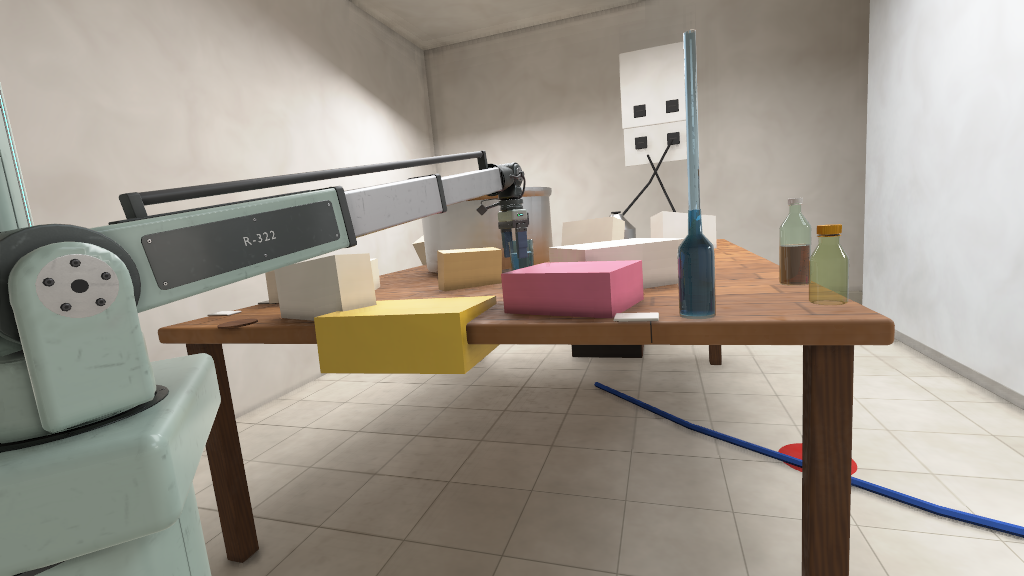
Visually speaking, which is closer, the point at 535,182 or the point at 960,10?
the point at 960,10

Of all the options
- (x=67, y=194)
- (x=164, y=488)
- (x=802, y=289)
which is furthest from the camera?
(x=67, y=194)

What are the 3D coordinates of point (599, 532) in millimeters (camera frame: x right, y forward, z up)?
(285, 1488, -797)

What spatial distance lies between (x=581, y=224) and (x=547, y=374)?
40.84 inches

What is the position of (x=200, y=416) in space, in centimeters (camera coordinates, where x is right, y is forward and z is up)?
(-36.9, 54.0, -15.2)

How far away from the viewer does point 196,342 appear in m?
1.320

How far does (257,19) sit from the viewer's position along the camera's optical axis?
298.9 cm

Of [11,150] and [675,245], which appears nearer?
[11,150]

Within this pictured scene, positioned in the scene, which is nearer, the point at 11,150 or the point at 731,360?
the point at 11,150

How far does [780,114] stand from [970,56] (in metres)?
2.021

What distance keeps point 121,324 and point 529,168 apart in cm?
477.6

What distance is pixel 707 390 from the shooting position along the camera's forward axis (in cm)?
254.9

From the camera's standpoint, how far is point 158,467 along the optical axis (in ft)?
1.280

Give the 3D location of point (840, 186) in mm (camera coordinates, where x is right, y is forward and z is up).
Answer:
(2975, 4136, 919)

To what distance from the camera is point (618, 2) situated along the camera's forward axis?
4.365 m

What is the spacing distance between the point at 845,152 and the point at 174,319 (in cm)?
523.4

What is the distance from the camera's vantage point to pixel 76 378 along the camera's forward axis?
0.395 metres

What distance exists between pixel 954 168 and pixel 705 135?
223.2cm

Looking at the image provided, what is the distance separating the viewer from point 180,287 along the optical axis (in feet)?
1.662

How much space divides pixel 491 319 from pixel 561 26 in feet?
14.838

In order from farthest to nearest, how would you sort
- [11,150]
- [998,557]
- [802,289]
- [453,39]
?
1. [453,39]
2. [998,557]
3. [802,289]
4. [11,150]

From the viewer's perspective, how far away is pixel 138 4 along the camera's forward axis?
2.300 meters

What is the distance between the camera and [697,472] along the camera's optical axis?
5.822ft
